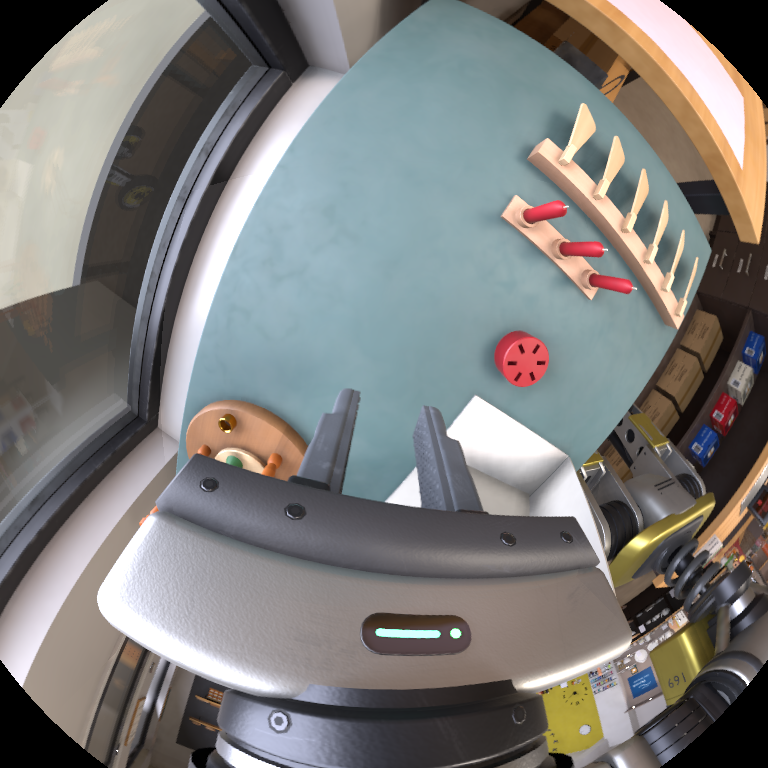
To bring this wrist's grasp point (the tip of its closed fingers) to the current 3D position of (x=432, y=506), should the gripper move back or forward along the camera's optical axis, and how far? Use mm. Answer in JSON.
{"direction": "back", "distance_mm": 59}

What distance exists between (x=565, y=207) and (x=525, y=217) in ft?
0.200

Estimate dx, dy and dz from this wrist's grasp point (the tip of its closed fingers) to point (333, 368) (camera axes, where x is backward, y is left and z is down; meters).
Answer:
(-0.147, 0.055, -0.032)

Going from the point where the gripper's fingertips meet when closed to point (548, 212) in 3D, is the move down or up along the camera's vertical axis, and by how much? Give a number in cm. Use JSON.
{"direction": "up", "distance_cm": 15.3}

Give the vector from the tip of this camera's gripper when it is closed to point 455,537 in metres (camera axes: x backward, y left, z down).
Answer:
(0.095, -0.014, 0.019)

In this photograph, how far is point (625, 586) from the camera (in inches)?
98.59

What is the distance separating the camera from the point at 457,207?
0.229 meters

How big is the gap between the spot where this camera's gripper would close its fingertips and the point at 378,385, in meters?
0.154

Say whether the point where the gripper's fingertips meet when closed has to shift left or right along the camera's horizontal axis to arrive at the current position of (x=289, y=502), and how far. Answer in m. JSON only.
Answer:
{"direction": "left", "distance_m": 0.022}

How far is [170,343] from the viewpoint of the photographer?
463 millimetres

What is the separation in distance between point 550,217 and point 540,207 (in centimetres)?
1.4

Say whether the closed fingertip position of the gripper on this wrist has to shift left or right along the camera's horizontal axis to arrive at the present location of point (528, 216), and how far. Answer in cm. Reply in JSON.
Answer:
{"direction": "right", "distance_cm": 13.0}

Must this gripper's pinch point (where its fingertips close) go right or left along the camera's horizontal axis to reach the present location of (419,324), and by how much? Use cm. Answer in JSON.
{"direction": "right", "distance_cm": 3.3}

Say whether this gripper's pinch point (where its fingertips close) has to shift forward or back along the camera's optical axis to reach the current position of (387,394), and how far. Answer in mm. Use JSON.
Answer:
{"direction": "forward", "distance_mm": 158}

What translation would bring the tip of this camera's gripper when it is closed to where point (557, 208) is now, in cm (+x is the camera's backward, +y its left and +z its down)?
(-0.9, -13.1, -15.1)

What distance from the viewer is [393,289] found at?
0.264 metres

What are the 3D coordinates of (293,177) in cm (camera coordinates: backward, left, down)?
(-21.8, 8.9, -20.2)

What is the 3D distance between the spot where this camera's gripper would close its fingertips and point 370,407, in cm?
16.6

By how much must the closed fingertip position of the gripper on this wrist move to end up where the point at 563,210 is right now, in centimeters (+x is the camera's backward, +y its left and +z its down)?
(-0.7, -13.5, -14.9)
